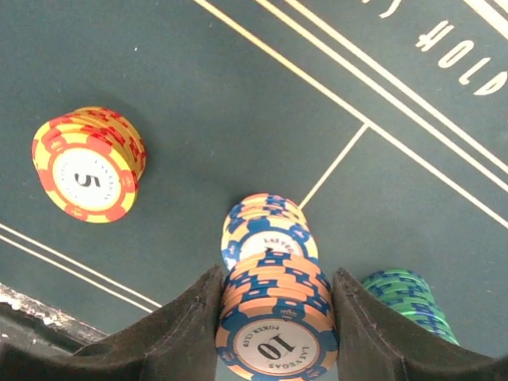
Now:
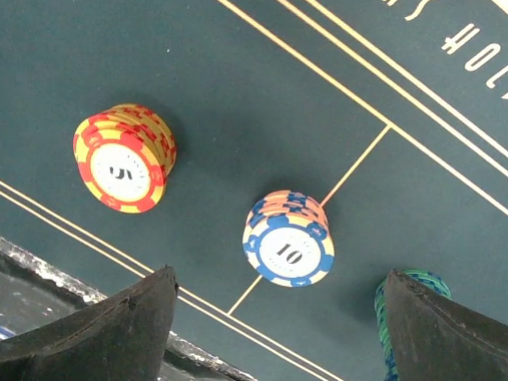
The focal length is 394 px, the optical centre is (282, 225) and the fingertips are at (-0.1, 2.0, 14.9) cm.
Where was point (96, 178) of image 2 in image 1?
[59, 187]
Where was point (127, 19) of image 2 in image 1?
[90, 15]
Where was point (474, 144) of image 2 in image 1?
[449, 141]
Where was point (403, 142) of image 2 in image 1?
[381, 141]
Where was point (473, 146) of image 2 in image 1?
[448, 143]
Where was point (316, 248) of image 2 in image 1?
[299, 250]
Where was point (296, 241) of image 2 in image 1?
[278, 245]
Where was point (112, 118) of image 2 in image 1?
[76, 121]
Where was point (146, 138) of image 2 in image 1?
[115, 142]
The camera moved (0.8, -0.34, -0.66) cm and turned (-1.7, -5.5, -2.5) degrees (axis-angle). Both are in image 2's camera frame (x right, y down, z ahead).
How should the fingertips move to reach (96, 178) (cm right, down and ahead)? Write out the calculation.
Match in image 1: (59, 187)
Lens distortion: small
Without the rotation = (59, 187) rotated by (1.7, 5.5, 2.5) degrees = (108, 169)
Shift in x = 108 - 96 = 12 px
Pixels from centre = 108 - 282 = -174 px
Depth = (focal length * move right - pixels from centre * move ahead) / shift = (394 * 0.8 - (-174) * (-0.66)) / 12 = (315.2 - 114.84) / 12 = 200.36 / 12 = 16.7 cm
Right of the camera = (x - centre x) * depth / focal length = (96 - 282) * 16.7 / 394 = -7.9 cm
Down from the camera = (y - centre y) * depth / focal length = (178 - 225) * 16.7 / 394 = -2.0 cm
Offset = (right, down, depth) - fingertips = (-7.9, -2.0, 16.7) - (-0.1, 2.0, 14.9) = (-7.8, -4.0, 1.8) cm
Would closing now pinch that exact spot? no
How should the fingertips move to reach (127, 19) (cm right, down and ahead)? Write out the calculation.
Match in image 1: (90, 15)
Lens distortion: small
Without the rotation = (90, 15) rotated by (1.7, 5.5, 2.5) degrees = (141, 1)
Shift in y = 1 - 19 = -18 px
Pixels from centre = 1 - 225 = -224 px
Depth = (focal length * move down - pixels from centre * move ahead) / shift = (394 * (-0.34) - (-224) * (-0.66)) / (-18) = (-133.96 - 147.84) / (-18) = -281.8 / (-18) = 15.7 cm
Right of the camera = (x - centre x) * depth / focal length = (127 - 282) * 15.7 / 394 = -6.2 cm
Down from the camera = (y - centre y) * depth / focal length = (19 - 225) * 15.7 / 394 = -8.2 cm
Offset = (right, down, depth) - fingertips = (-6.2, -8.2, 15.7) - (-0.1, 2.0, 14.9) = (-6.1, -10.2, 0.8) cm
Would closing now pinch that exact spot? no
